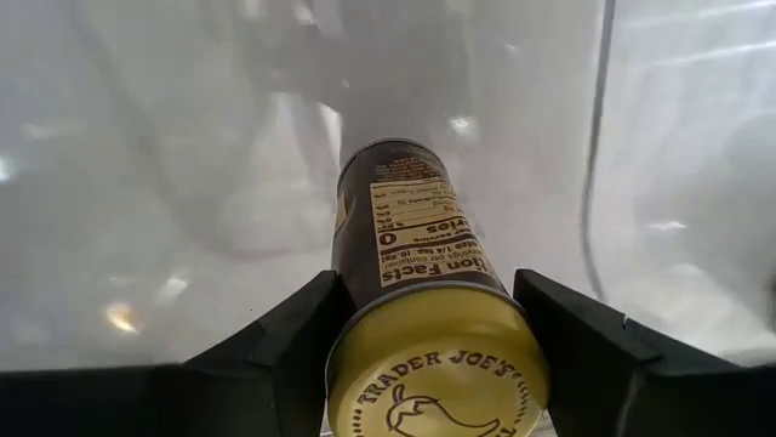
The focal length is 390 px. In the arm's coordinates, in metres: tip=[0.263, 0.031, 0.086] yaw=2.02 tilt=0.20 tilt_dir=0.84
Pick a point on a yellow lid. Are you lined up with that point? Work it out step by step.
Yellow lid: at (439, 344)
Spot straight below the gripper: (432, 285)
Error right in the image ~ -0.005 m
Error up in the image ~ 0.016 m, ignoring height (the point only appears below the landing spot because of the viewpoint)
Image right, in the arm's axes = (cos(yaw), sin(yaw)) = (cos(2.02), sin(2.02)) = (-0.434, 0.901)
Image up, in the arm's axes = (-sin(yaw), cos(yaw)) = (-0.901, -0.434)
Move = error right * image right + error up * image up = -0.005 * (-0.434, 0.901) + 0.016 * (-0.901, -0.434) = (-0.012, -0.011) m
New position = tip + move = (0.263, 0.031) + (-0.012, -0.011) = (0.251, 0.020) m
Length of the move = sqrt((-0.012)**2 + (-0.011)**2) = 0.016 m
Lined up (within 0.02 m)? 0.016 < 0.02, so yes
